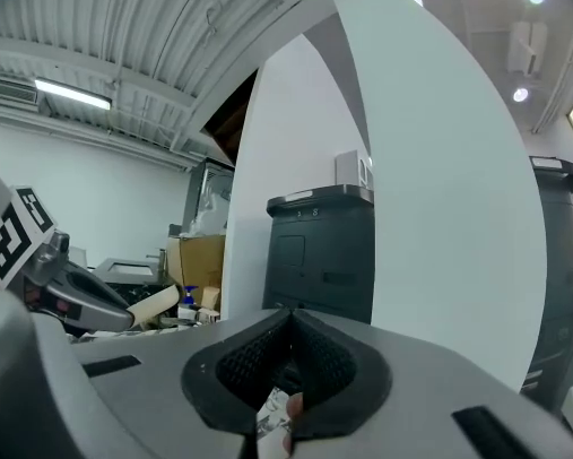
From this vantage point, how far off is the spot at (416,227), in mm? About 175 mm.
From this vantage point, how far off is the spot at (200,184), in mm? About 1655 mm.
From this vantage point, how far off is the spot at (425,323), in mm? About 150 mm.
